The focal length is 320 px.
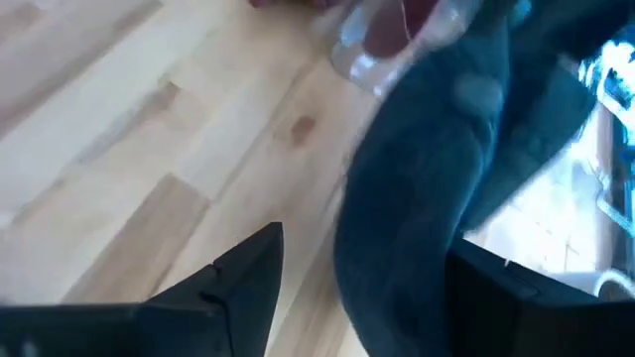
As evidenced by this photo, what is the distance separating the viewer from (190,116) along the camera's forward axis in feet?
0.83

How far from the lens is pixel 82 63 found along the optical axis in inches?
8.96

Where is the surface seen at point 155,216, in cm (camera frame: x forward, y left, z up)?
(22.2, 11.6, -2.6)

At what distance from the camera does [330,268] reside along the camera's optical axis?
26.9cm

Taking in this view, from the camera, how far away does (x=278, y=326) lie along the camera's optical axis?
9.37 inches

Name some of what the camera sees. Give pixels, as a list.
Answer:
- hat (427, 199)

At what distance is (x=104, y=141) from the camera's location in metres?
0.22

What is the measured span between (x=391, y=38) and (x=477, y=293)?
27.8cm

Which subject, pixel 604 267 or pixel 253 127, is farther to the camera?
pixel 604 267

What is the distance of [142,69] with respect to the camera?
24.5cm

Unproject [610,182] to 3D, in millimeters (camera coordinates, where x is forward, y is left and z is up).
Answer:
(528, -481, -5)

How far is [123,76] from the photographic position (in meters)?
0.24

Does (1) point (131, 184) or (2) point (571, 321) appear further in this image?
(1) point (131, 184)

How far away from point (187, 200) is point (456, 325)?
205 mm

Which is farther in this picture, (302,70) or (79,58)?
(302,70)

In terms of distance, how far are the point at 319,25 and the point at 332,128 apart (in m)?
0.12

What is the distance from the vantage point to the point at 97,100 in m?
0.23

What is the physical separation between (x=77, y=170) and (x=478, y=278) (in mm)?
242
